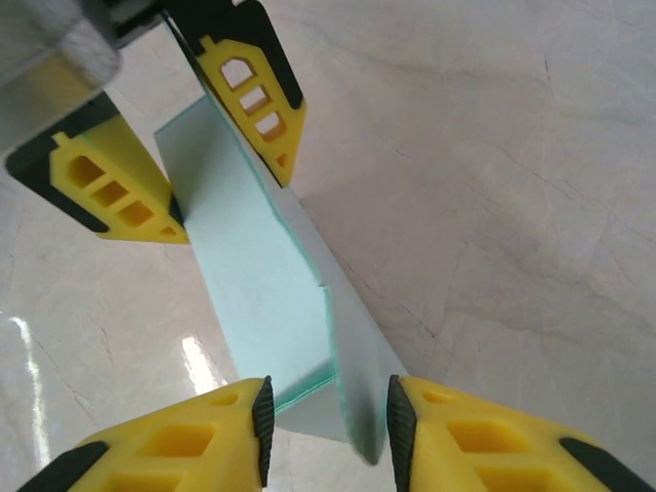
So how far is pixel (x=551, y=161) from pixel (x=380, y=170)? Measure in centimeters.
10.3 centimeters
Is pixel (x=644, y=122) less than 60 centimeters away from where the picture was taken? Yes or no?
yes
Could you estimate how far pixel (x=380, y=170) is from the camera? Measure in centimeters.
27.2 centimeters
